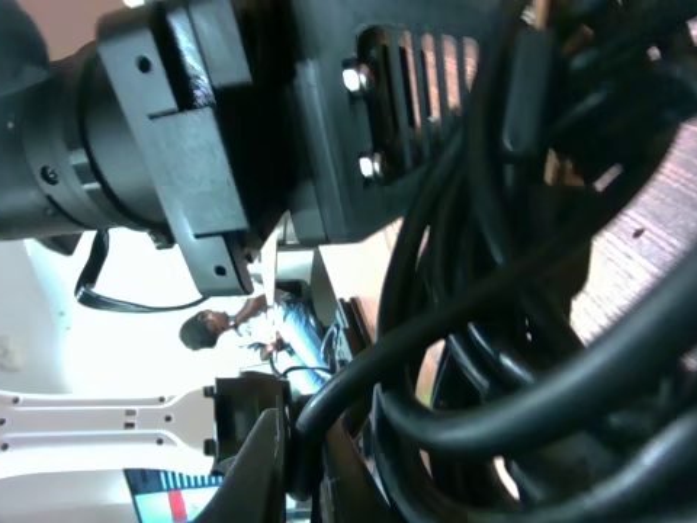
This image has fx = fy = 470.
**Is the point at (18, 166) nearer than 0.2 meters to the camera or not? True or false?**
True.

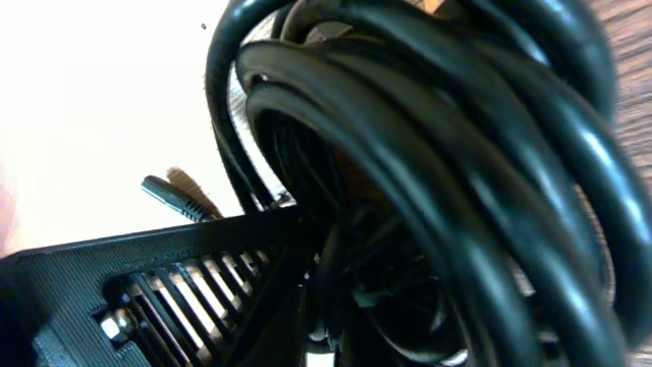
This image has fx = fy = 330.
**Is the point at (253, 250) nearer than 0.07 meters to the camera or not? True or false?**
False.

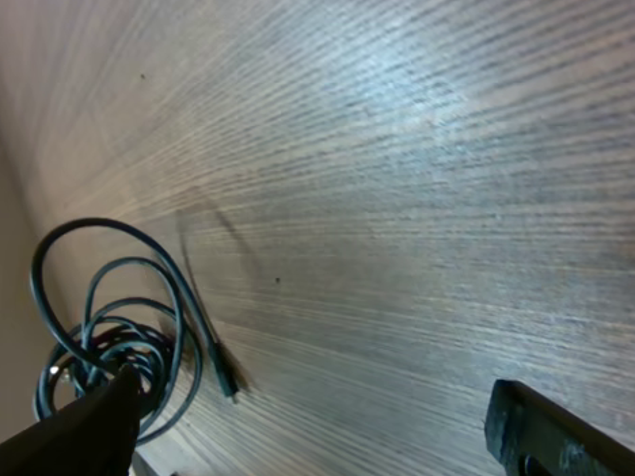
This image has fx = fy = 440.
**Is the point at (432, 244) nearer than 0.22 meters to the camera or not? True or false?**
True.

